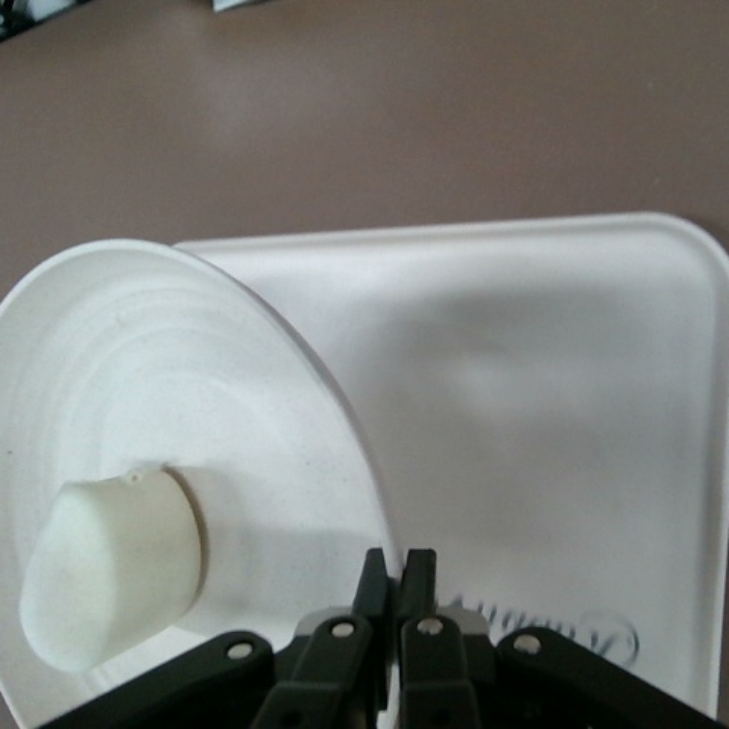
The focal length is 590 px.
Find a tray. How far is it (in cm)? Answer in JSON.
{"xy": [590, 397], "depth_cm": 23.2}
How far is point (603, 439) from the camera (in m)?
0.231
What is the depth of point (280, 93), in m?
0.294
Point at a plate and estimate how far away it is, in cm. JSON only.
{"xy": [132, 365], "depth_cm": 20.7}
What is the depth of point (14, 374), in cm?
21.8
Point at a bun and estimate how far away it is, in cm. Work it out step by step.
Position in the image: (110, 571)
Opposite edges: (91, 481), (127, 650)
Span in pixels = √((127 − 91)² + (650 − 481)²) = 173 px
Actual span ≈ 5.7 cm
Depth = focal length × actual span / span in pixels = 590 × 5.7 / 173 = 19.4 cm
